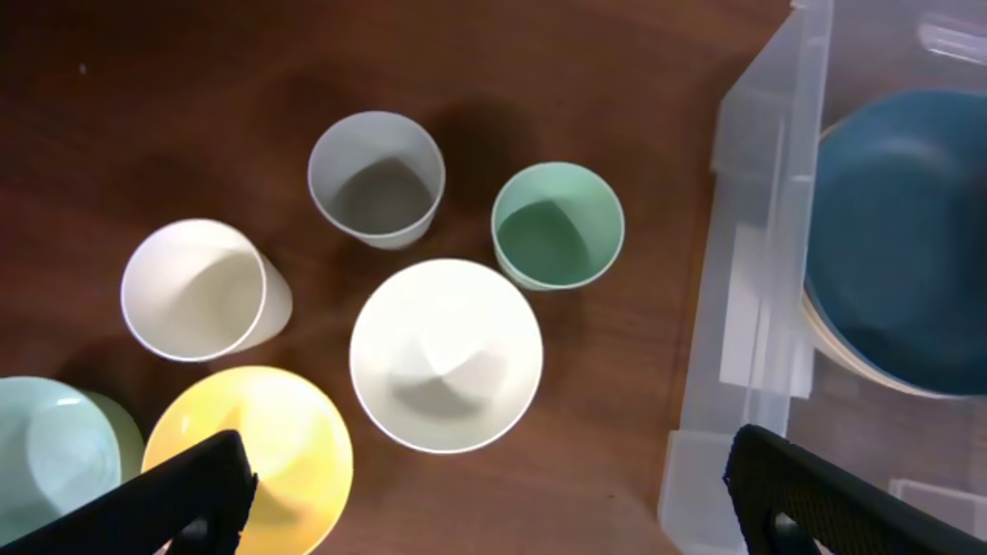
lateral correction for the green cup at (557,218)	Right
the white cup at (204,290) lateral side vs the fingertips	Left
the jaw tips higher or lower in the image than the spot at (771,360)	Lower
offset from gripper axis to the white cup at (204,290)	19.7 cm to the left; 8.4 cm down
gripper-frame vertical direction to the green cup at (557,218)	Down
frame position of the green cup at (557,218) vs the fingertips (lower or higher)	Higher
